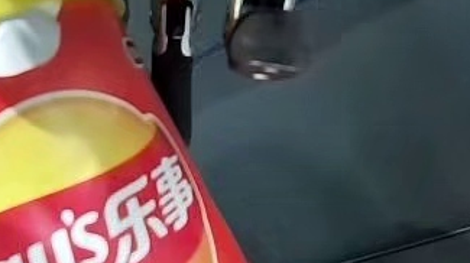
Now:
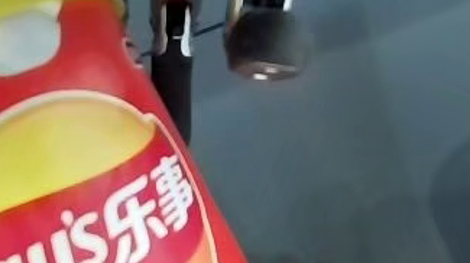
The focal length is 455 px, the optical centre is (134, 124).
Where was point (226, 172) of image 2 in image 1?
[299, 123]
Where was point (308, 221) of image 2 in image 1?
[376, 156]
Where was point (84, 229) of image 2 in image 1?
moved
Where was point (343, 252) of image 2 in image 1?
[410, 178]
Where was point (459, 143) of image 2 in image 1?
out of view
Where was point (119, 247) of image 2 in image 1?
moved
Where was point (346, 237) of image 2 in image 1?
[411, 166]
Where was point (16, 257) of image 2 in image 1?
moved
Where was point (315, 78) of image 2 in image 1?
[371, 37]
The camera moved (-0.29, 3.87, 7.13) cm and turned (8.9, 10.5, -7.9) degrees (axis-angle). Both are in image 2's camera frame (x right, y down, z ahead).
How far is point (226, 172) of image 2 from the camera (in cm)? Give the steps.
In image 1: (299, 123)
Lens distortion: small
Without the rotation = (299, 123) rotated by (-8.9, -10.5, 7.9) degrees = (205, 209)
Disparity in y = 209 − 172 = 37 px
Pixels from centre = 209 − 124 = 85 px
Depth = (focal length × move down − pixels from centre × move ahead) / disparity = (455 × 3.87 − 85 × 7.13) / 37 = (1760.85 − 606.05) / 37 = 1154.8 / 37 = 31.2 cm
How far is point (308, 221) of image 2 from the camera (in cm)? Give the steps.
In image 1: (376, 156)
Lens distortion: small
Without the rotation = (376, 156) rotated by (-8.9, -10.5, 7.9) degrees = (272, 249)
Disparity in x = 272 − 308 = -36 px
Pixels from centre = 272 − 134 = 138 px
Depth = (focal length × move right − pixels from centre × move ahead) / disparity = (455 × (-0.29) − 138 × 7.13) / (-36) = (-131.95 − 983.94) / (-36) = -1115.89 / (-36) = 31.0 cm
